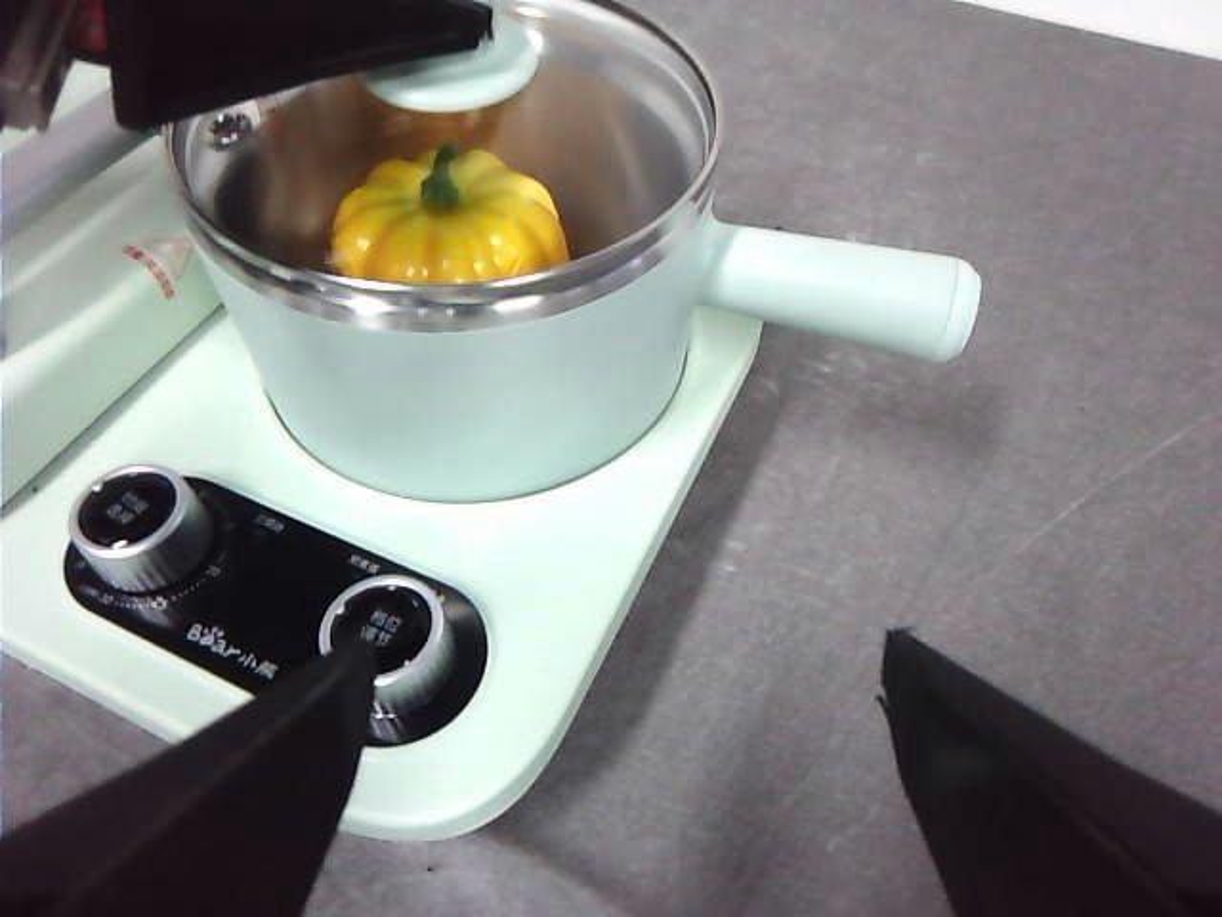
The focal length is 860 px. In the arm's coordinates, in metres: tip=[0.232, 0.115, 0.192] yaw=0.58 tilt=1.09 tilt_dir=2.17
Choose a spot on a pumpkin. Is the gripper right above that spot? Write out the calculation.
Pumpkin: at (453, 214)
Going straight down, the gripper lands: below the image
Error right in the image ≈ -0.060 m
Error up in the image ≈ 0.190 m
Image right, in the arm's axes = (cos(yaw), sin(yaw)) = (cos(0.58), sin(0.58)) = (0.836, 0.548)
Image up, in the arm's axes = (-sin(yaw), cos(yaw)) = (-0.548, 0.836)
Move = error right × image right + error up × image up = -0.060 × (0.836, 0.548) + 0.190 × (-0.548, 0.836) = (-0.154, 0.126) m
Target = tip + move = (0.232, 0.115) + (-0.154, 0.126) = (0.078, 0.241) m
Length of the move = √((-0.154)² + 0.126²) = 0.199 m
Lined up (within 0.02 m)? 0.199 ≥ 0.02, so no
